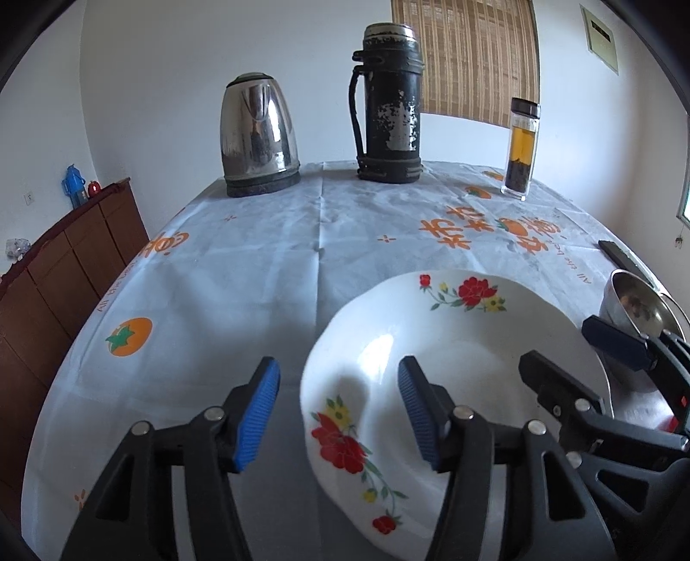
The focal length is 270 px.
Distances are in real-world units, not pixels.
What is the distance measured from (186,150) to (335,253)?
190.4cm

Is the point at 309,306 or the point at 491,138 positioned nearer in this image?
the point at 309,306

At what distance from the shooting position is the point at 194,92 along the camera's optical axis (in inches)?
46.80

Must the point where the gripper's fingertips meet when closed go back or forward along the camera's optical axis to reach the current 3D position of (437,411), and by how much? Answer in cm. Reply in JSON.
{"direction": "back", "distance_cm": 5.4}

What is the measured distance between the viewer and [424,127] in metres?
1.451

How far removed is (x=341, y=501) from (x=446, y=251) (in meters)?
0.260

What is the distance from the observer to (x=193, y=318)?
210 millimetres

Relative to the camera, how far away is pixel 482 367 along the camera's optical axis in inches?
5.97

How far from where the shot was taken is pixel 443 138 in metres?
1.483

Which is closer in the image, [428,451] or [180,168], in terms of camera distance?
[428,451]

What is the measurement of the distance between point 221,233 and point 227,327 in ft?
0.622

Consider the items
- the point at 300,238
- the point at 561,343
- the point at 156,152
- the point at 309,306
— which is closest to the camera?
the point at 561,343

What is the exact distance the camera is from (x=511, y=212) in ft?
1.193

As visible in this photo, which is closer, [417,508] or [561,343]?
[417,508]

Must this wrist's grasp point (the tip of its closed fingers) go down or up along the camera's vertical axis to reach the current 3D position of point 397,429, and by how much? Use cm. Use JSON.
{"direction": "down", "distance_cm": 3.4}

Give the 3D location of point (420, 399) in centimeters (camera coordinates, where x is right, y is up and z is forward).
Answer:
(2.9, -3.7, 8.5)

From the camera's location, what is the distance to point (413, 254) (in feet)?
0.877

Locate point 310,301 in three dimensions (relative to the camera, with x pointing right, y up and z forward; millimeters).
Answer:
(-22, -5, 221)

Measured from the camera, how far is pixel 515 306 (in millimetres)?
150

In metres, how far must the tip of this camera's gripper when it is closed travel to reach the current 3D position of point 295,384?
0.046

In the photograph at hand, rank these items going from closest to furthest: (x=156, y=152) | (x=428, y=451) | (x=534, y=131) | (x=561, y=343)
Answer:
(x=428, y=451)
(x=561, y=343)
(x=534, y=131)
(x=156, y=152)

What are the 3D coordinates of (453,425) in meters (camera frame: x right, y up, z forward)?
(0.037, -0.041, 0.070)

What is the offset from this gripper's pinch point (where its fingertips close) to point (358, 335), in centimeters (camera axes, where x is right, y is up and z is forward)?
(1.3, 1.2, 2.0)

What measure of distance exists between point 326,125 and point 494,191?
4.492 feet

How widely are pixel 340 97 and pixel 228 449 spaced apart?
178.3 cm

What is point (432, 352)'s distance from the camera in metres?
0.162

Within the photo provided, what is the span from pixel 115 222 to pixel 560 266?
2410mm
